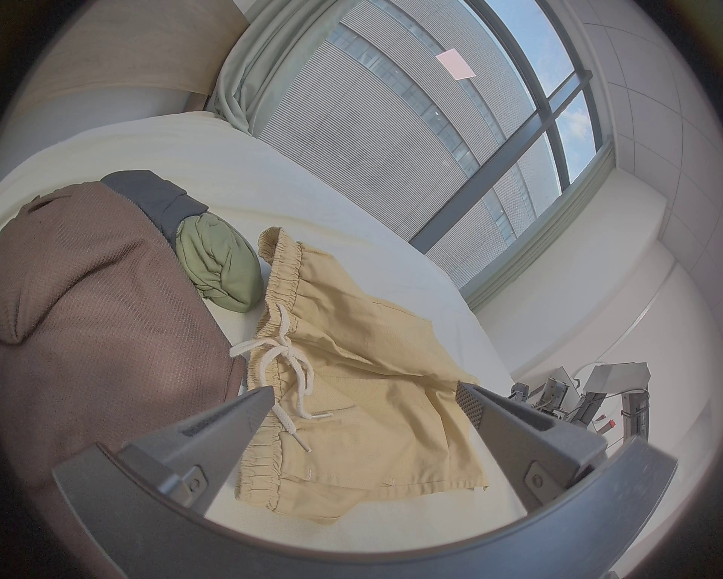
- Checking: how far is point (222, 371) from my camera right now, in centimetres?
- 13.0 cm
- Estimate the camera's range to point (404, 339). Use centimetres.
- 22.3 cm
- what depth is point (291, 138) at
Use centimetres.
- 85.3 cm
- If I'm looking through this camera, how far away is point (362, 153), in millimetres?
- 1000 mm
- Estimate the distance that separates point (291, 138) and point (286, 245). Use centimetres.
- 105.1 cm
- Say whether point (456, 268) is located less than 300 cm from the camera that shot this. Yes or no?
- yes
